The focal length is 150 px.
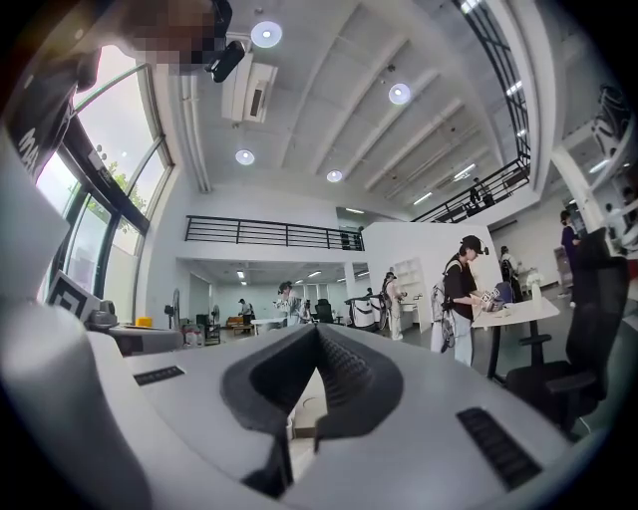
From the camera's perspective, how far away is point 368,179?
628.9 cm

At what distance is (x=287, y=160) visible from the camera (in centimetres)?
501.6

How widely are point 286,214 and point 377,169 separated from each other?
4283 mm

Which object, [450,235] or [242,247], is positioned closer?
[450,235]

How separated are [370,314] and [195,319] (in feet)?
19.133

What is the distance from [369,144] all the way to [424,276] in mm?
4631

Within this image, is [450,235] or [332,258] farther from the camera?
[332,258]

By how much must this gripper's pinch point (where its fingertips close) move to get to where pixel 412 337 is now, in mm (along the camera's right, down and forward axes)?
(2066, 1883, 2656)

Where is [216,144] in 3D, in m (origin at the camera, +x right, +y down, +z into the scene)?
(-3.260, -3.351, 3.620)

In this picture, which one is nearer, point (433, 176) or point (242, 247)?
point (242, 247)

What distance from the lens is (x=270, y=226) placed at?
4.629 metres

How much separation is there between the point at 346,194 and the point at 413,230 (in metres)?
3.540

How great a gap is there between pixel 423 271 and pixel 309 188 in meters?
4.828

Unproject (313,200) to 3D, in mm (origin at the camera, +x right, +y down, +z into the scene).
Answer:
(-241, -1935, 5658)

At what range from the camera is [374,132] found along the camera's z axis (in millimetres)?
4165

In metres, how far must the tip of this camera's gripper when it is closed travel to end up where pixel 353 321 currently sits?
4.404

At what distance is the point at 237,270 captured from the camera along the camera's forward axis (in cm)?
467.6

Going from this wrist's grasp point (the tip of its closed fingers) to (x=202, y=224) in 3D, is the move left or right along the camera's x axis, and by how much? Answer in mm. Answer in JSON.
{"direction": "left", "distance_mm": 3447}

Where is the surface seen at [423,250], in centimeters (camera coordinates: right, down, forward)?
(269.0, 0.3, 345.9)

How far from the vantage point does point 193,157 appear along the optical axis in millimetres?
2854

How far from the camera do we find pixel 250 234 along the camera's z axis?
14.083 ft

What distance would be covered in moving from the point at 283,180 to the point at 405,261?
4970mm

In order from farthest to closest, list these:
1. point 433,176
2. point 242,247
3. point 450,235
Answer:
point 433,176 → point 242,247 → point 450,235

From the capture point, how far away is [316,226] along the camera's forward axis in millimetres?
5323

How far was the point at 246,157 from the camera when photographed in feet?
11.236

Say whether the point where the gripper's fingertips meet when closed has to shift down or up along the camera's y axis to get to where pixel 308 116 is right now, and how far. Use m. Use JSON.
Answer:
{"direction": "up", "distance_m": 4.059}

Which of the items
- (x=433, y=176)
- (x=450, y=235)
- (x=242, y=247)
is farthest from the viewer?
(x=433, y=176)
